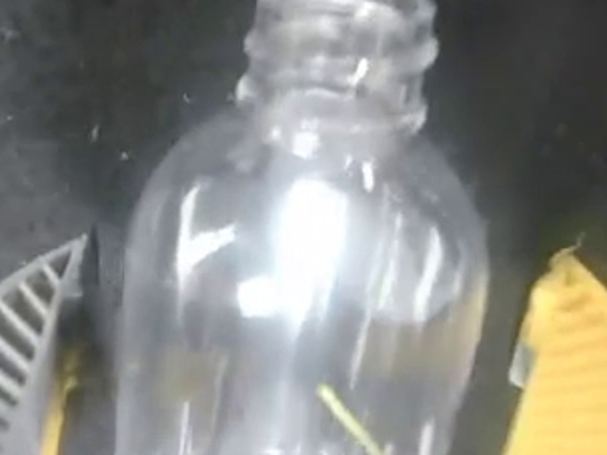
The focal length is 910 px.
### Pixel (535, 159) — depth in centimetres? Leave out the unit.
13.4

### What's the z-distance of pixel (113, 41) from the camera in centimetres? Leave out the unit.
12.3

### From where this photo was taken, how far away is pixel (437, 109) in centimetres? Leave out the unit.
13.1

